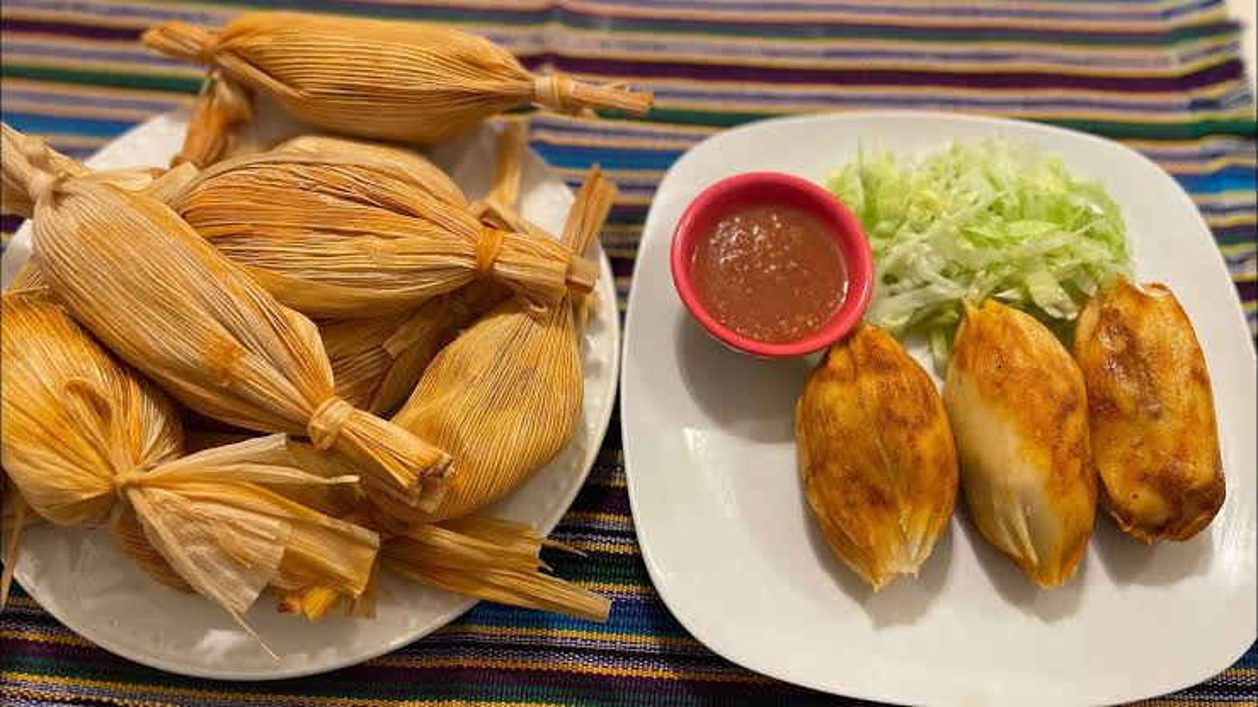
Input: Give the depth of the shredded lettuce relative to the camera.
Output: About 45.2 centimeters.
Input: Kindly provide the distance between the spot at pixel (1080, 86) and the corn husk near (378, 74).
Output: About 33.1 centimeters.
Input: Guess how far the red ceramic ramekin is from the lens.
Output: About 44.2 centimeters.
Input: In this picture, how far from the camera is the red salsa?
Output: About 43.3 centimeters.
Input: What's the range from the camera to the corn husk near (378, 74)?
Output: About 42.9 centimeters.
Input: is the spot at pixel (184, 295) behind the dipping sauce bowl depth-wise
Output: Nope.
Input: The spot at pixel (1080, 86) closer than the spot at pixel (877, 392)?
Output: Nope.
